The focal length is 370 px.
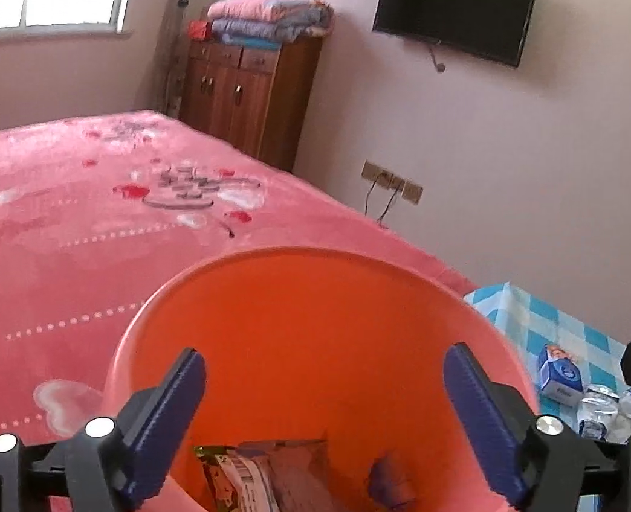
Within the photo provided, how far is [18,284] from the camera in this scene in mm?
442

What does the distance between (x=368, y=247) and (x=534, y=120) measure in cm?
107.0

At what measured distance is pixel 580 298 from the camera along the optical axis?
1.306 m

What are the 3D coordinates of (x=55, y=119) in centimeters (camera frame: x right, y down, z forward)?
(-171.1, -88.7, 187.7)

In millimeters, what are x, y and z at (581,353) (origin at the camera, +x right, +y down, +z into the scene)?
(382, 142, 422)

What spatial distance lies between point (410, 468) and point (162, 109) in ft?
9.093

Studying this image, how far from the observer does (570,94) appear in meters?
1.115

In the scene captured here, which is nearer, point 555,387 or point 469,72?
point 555,387

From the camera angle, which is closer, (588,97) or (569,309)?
(588,97)

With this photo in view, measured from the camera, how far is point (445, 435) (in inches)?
8.77

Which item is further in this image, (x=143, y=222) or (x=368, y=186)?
(x=368, y=186)

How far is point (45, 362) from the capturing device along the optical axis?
0.362 m

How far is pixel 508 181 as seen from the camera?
1418 mm

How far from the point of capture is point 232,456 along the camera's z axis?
256 millimetres

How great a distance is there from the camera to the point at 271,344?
10.65 inches

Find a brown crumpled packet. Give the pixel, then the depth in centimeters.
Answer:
(312, 500), 23.9 centimeters

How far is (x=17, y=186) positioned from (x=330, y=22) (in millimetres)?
1731

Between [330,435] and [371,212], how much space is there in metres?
1.705
